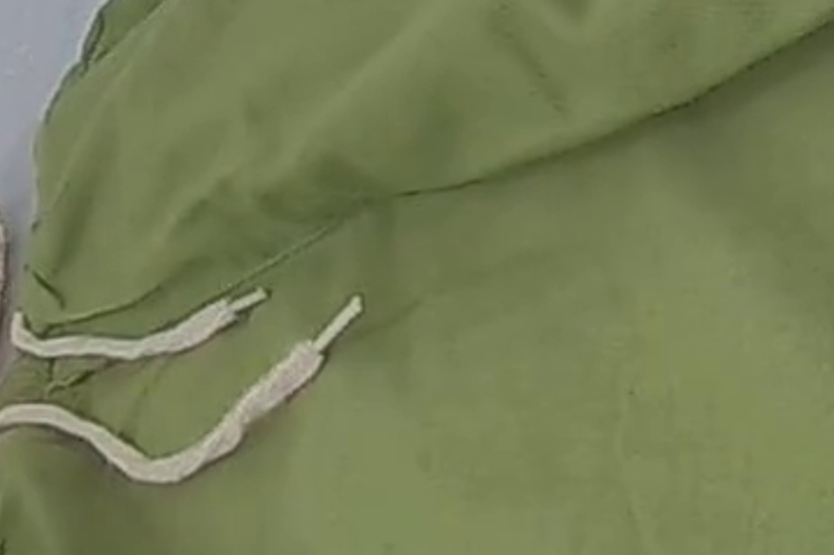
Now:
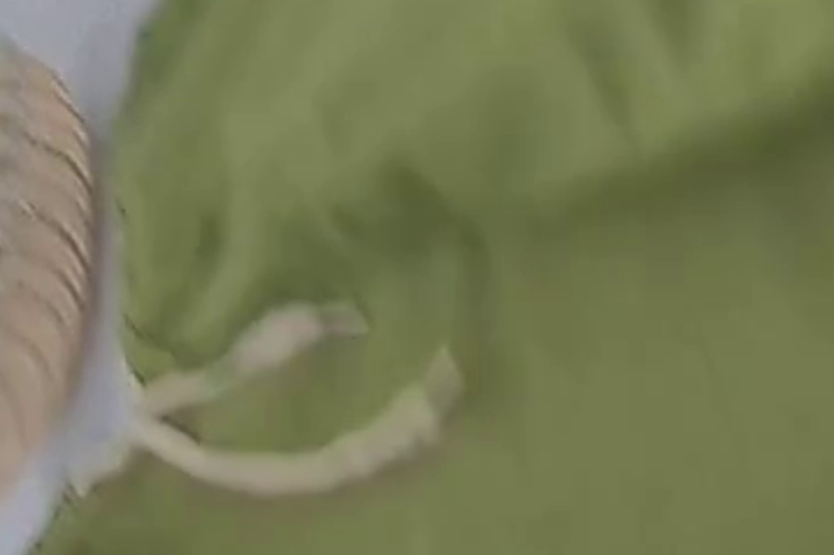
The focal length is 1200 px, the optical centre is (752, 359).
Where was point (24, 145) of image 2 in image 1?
out of view
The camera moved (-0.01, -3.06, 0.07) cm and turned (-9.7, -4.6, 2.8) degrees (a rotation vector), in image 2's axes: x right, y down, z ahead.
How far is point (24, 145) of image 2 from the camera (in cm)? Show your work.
In image 1: out of view, so can't triangulate
Estimated depth: about 53.5 cm
